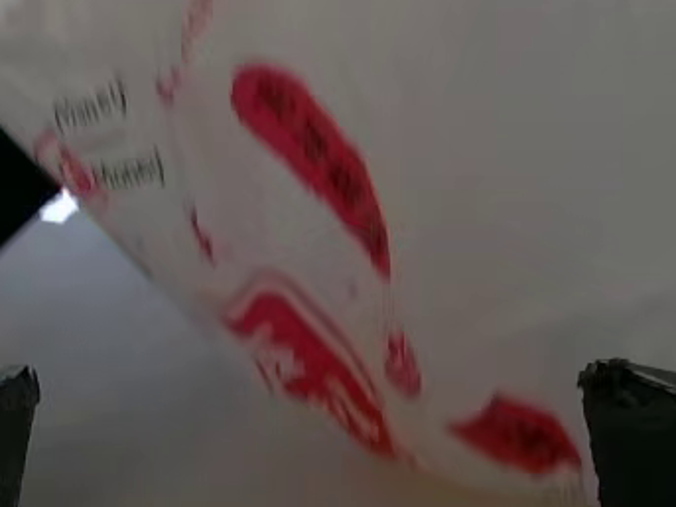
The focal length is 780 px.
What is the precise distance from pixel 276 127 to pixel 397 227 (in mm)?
37

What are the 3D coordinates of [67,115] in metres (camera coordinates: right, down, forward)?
(-0.078, -0.040, 0.221)

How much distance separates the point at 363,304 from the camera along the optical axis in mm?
211

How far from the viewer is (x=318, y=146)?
0.604ft

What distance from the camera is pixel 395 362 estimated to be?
0.216m

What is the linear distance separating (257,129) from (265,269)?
4.8 centimetres

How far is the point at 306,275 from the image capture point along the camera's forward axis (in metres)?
0.219

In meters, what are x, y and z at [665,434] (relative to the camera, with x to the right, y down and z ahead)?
(0.034, 0.019, 0.085)

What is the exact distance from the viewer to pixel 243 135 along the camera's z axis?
0.197 meters

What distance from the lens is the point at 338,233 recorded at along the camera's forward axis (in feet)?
0.654

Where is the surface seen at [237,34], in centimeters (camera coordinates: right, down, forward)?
(-2.3, -4.9, 17.8)

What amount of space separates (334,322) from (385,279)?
0.033m

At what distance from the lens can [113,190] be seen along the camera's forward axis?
0.232 metres

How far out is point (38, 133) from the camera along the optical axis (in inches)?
9.35

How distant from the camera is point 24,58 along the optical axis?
216 mm

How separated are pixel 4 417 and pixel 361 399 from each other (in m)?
0.168
